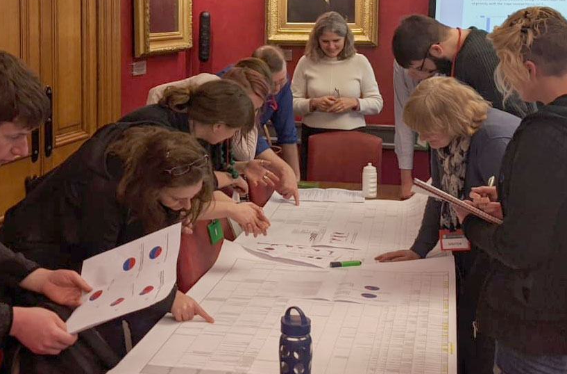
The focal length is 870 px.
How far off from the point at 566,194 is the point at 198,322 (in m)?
0.87

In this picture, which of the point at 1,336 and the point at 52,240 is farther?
the point at 52,240

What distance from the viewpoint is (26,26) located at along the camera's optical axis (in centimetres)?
374

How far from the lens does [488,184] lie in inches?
97.6

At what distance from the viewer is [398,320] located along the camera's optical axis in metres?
2.13

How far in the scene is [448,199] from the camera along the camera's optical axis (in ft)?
6.63

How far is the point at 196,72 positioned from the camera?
6259mm

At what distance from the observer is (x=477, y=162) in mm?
2480

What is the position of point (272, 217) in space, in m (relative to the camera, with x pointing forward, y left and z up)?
(3.29, 0.04, -0.12)

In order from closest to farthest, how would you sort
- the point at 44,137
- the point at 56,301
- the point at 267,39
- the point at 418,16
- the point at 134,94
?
the point at 56,301 < the point at 418,16 < the point at 44,137 < the point at 134,94 < the point at 267,39

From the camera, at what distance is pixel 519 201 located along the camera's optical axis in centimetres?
178

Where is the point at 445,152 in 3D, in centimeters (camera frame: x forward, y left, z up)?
(262, -48, 10)

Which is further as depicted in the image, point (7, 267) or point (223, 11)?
point (223, 11)

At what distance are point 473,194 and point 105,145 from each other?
929 millimetres

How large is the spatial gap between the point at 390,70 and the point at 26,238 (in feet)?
13.8

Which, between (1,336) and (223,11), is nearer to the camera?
(1,336)

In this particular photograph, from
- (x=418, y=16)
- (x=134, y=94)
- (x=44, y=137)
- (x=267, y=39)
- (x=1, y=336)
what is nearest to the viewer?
(x=1, y=336)

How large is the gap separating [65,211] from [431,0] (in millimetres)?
3559

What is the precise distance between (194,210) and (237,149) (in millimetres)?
1483

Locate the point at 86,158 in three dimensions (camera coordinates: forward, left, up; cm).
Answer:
(216, 49, 7)

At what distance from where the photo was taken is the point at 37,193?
2237 millimetres

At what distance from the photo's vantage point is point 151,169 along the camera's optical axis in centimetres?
205

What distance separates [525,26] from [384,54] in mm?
4251
